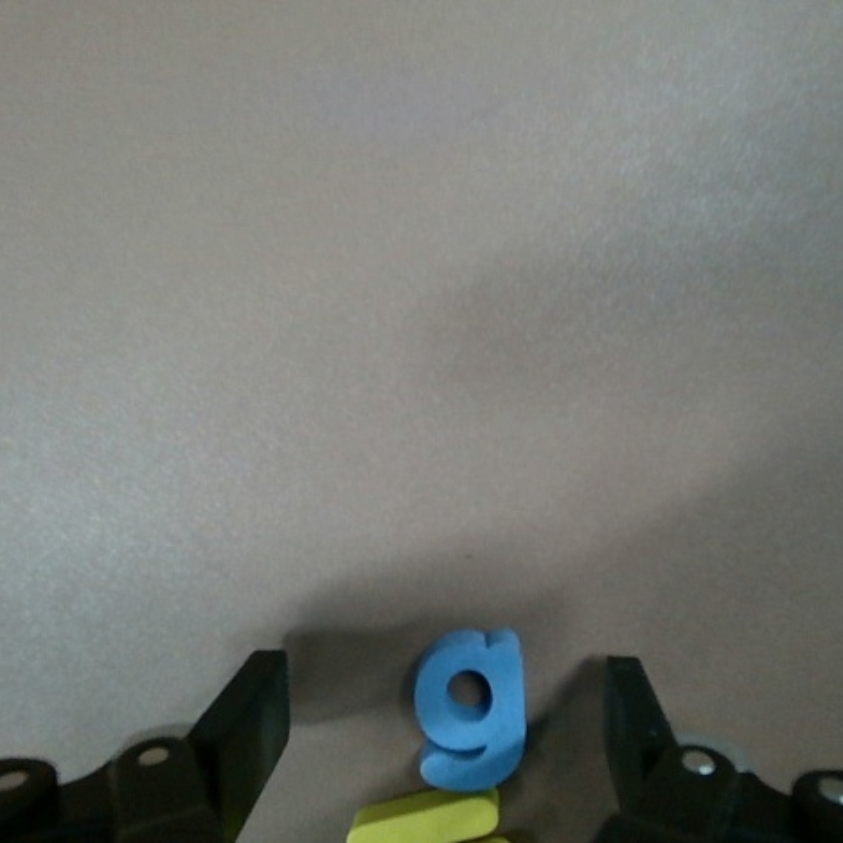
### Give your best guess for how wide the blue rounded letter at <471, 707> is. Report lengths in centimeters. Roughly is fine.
2 centimeters

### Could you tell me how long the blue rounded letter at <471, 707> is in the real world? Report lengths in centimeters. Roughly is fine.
3 centimeters

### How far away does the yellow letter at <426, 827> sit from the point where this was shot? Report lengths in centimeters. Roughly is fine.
15 centimeters

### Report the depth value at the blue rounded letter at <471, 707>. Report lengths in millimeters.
155 millimeters

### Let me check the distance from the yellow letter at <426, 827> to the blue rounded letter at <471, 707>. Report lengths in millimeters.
27 millimeters

